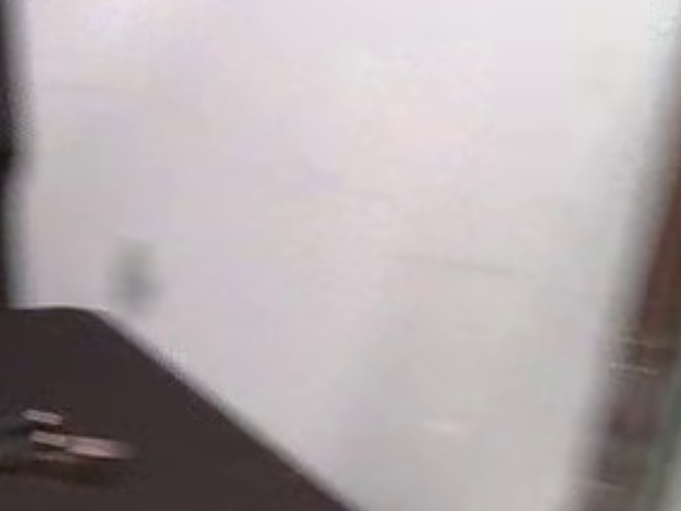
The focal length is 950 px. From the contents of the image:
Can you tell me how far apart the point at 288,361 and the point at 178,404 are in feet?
0.325

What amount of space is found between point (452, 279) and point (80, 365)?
0.306 m

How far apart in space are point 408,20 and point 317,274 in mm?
192

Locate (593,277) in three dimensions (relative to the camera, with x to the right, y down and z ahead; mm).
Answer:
(117, 11, 469)

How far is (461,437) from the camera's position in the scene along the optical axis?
561 mm

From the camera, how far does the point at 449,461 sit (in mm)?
572

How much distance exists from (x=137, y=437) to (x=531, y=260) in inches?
10.85

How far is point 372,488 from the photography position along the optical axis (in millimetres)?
641

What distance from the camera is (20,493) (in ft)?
1.734

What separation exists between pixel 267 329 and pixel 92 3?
1.201 feet

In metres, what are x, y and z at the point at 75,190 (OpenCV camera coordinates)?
(-0.269, -0.066, 0.936)

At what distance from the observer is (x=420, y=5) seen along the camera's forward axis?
1.781 feet

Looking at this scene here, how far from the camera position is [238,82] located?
28.48 inches

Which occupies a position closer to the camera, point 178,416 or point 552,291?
point 552,291

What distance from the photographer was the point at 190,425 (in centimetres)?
62.4

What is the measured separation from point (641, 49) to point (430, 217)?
0.532ft

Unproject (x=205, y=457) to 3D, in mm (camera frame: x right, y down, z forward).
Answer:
(-86, 128, 588)

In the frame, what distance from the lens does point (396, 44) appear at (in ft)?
1.853

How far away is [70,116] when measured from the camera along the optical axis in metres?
0.914
